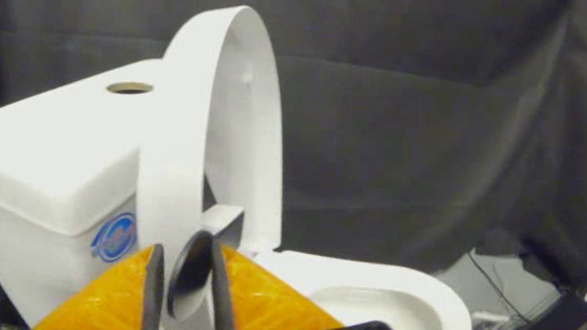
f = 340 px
The z-distance from the camera to the spot at x=438, y=226 is 102.1 cm.
The spot at x=346, y=82 sits 70.8 cm from the camera.
The spot at x=163, y=3 sits 52.7 cm from the camera.
Going straight from the spot at x=175, y=5 to the spot at x=438, y=226 covers 101.5 cm.
From where the picture was taken, the spot at x=295, y=0 is about 59.4 cm away.
The distance from the camera to the spot at x=56, y=155 is 14.9 cm.
The camera is separated from the spot at x=448, y=305 by 49.5 cm.
